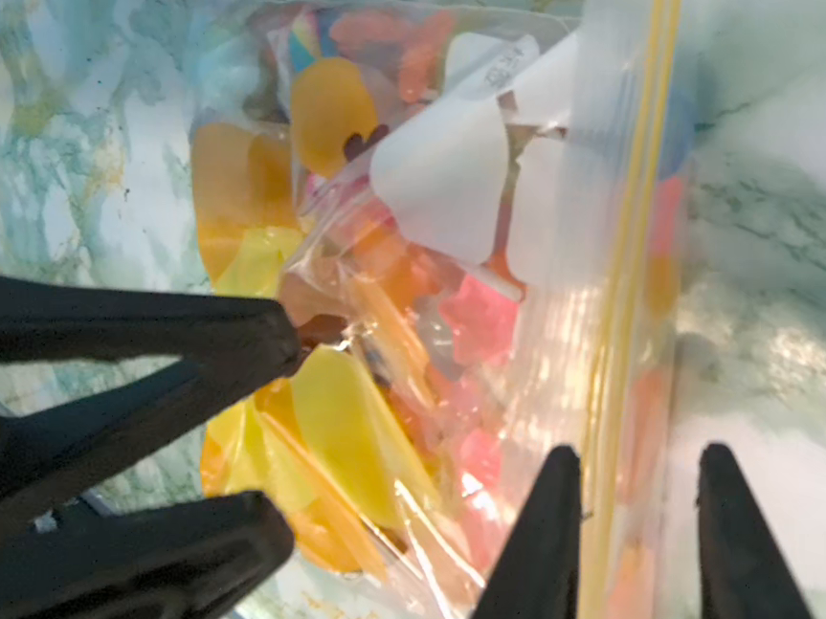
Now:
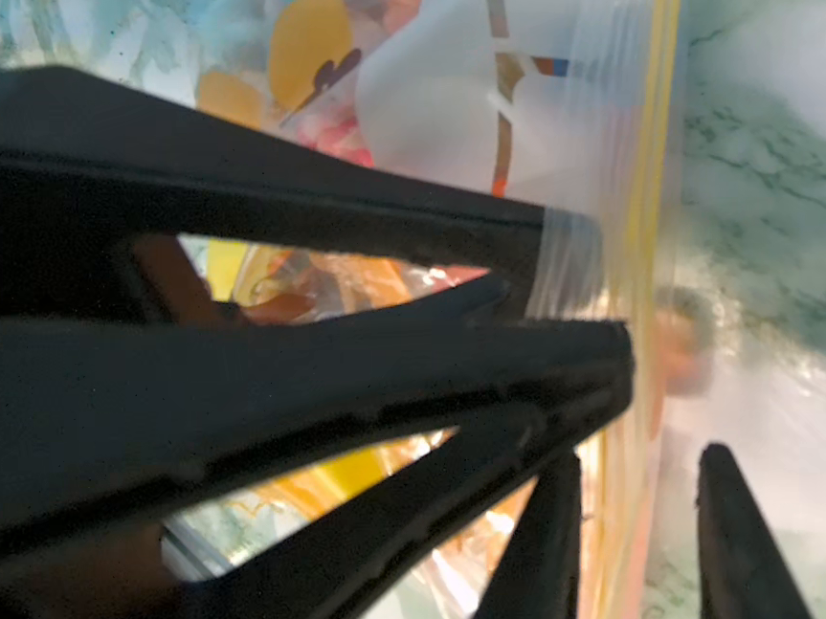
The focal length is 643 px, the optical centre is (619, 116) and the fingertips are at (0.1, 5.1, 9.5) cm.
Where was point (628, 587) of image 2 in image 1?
out of view
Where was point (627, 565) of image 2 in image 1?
out of view
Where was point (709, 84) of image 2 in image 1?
[736, 155]
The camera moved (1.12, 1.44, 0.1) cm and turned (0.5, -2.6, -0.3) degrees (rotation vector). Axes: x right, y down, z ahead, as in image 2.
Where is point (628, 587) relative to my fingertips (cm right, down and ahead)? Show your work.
Match in image 1: out of view, so can't triangulate
Depth by eye ~ 14.1 cm
Right of the camera ~ 0.2 cm
Down from the camera ~ 9.7 cm
From the fingertips = (right, down, depth) - fingertips = (0.2, 9.7, 14.1) - (0.1, 5.1, 9.5) = (0.1, 4.6, 4.6) cm
If I closed now, would that point be between the fingertips? no
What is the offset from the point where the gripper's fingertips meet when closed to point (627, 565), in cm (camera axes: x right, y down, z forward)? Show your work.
Match in image 1: out of view, so can't triangulate
Depth by eye ~ 14.0 cm
Right of the camera ~ 0.2 cm
Down from the camera ~ 9.2 cm
From the fingertips = (right, down, depth) - fingertips = (0.2, 9.2, 14.0) - (0.1, 5.1, 9.5) = (0.1, 4.1, 4.5) cm
If I closed now, would that point be between the fingertips? no
